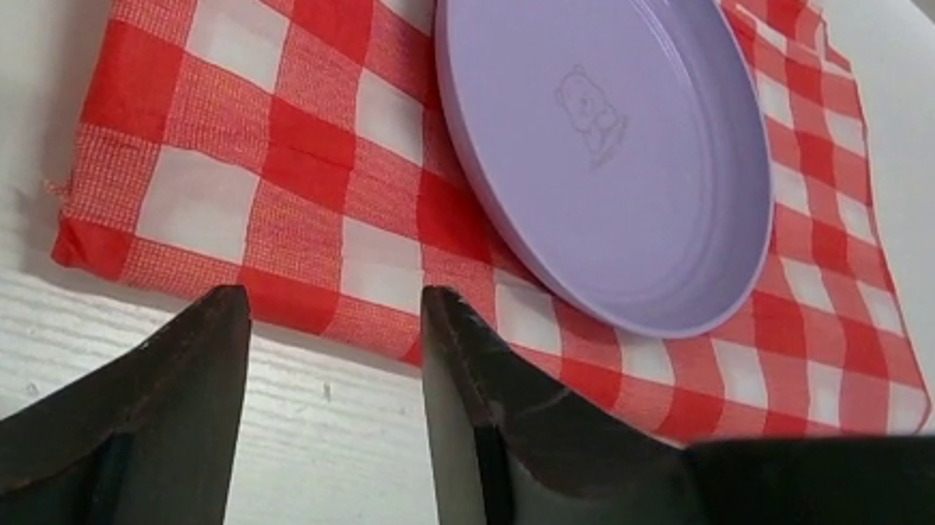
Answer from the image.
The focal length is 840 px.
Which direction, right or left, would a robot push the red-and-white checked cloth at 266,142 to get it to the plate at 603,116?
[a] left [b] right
[b] right
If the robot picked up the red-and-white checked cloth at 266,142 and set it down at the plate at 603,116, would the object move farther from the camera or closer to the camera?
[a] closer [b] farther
[b] farther
